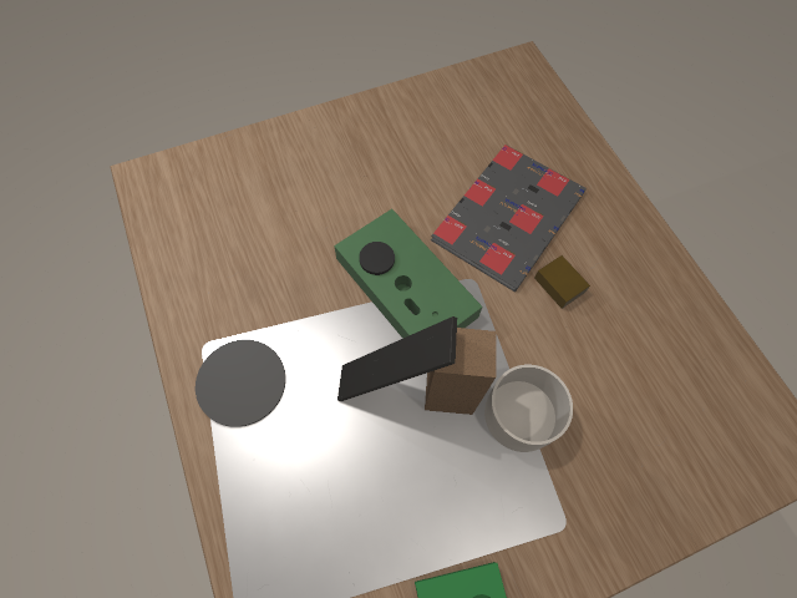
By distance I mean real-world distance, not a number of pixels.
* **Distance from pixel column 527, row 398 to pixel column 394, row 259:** 0.222 m
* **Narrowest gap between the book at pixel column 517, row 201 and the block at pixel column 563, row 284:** 0.009 m
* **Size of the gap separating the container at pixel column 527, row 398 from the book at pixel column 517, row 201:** 0.112 m
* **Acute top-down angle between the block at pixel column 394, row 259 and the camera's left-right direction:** 52 deg
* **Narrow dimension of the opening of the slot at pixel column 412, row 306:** 0.011 m
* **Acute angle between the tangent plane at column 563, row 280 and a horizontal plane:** 0 deg
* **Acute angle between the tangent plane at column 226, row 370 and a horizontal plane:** 0 deg
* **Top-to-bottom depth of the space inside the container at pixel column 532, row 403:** 0.050 m
